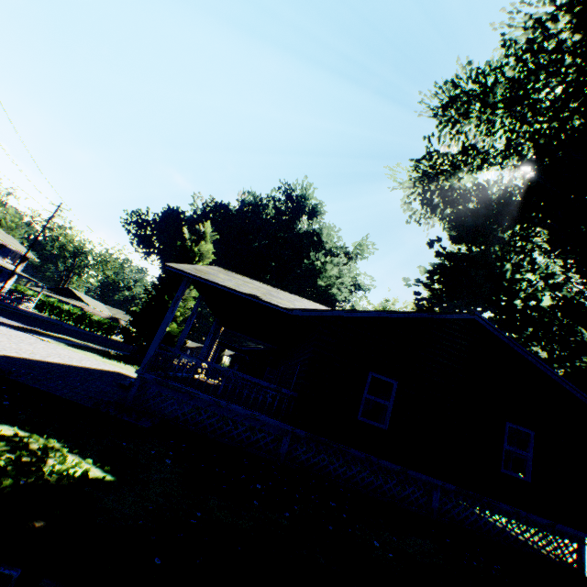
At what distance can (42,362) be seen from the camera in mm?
10883

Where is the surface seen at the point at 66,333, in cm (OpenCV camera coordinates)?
(-2170, 381, 2806)

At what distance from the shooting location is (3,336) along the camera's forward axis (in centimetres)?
1354

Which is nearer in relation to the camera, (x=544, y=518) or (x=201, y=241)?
(x=544, y=518)

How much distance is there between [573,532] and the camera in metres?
9.22

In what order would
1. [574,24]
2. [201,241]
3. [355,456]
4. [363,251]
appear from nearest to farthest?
[355,456] < [574,24] < [201,241] < [363,251]

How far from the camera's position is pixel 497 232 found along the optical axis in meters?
14.8

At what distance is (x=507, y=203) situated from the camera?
49.5 feet

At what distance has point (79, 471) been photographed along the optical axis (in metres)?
4.32

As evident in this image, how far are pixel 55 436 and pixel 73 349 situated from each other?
617 inches

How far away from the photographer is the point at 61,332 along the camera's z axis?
27219 millimetres

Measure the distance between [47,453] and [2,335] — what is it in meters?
13.5

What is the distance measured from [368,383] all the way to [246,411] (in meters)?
4.10

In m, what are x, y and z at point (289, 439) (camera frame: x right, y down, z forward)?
(-0.13, 4.55, 9.13)

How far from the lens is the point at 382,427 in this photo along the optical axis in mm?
9531

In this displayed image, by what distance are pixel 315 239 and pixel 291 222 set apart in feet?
18.3

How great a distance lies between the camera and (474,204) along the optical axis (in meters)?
18.2

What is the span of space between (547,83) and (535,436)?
582 inches

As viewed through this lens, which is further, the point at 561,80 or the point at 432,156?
the point at 432,156

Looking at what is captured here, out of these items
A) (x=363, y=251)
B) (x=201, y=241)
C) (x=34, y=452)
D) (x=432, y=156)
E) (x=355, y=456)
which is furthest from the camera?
(x=363, y=251)

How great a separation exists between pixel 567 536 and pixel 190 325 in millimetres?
14782

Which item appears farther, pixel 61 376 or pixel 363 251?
pixel 363 251

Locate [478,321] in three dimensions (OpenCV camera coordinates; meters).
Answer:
(6.57, 0.99, 10.44)
